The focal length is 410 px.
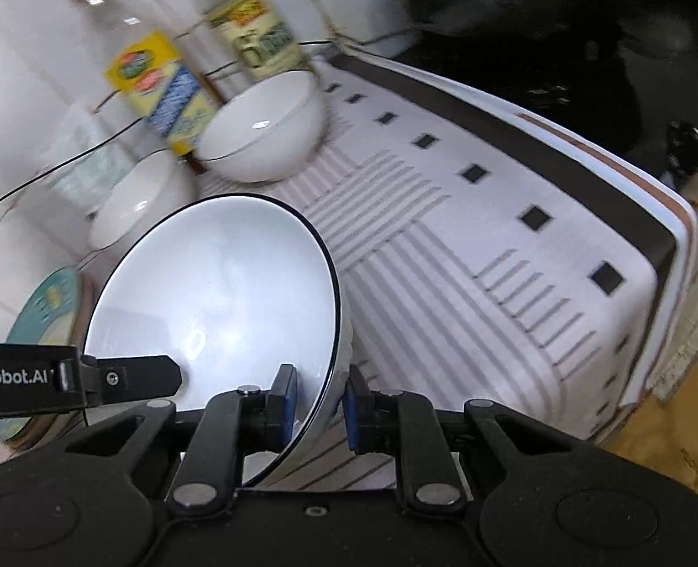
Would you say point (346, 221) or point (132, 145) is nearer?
point (346, 221)

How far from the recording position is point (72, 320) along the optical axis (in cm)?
34.7

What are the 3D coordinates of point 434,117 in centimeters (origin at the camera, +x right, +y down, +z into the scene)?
(6.9, -13.0, 29.9)

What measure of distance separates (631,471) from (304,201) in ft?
0.939

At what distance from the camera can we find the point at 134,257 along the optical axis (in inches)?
6.54

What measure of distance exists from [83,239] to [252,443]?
0.511 meters

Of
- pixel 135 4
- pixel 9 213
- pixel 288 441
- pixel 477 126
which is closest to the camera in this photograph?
pixel 288 441

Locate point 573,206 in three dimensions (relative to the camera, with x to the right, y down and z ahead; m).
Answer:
(0.125, -0.042, 0.200)

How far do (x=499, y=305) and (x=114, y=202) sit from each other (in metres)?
0.382

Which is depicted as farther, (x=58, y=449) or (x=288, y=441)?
(x=288, y=441)

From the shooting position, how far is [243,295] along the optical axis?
0.173 metres

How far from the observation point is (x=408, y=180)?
27.2 cm

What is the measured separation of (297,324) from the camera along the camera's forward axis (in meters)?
0.157

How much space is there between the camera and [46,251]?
44.4cm

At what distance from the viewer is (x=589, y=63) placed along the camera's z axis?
0.320 m

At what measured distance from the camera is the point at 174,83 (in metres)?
0.344

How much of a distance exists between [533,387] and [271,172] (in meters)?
0.257

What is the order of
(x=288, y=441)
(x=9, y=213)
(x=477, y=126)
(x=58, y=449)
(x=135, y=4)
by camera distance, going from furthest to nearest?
(x=9, y=213) → (x=135, y=4) → (x=477, y=126) → (x=288, y=441) → (x=58, y=449)

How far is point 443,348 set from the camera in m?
0.194

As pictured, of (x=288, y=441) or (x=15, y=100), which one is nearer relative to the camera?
(x=288, y=441)

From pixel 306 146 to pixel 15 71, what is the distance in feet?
1.184

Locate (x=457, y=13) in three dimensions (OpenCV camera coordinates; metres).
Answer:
(0.104, -0.242, 0.302)

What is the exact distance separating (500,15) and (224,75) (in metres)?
0.320
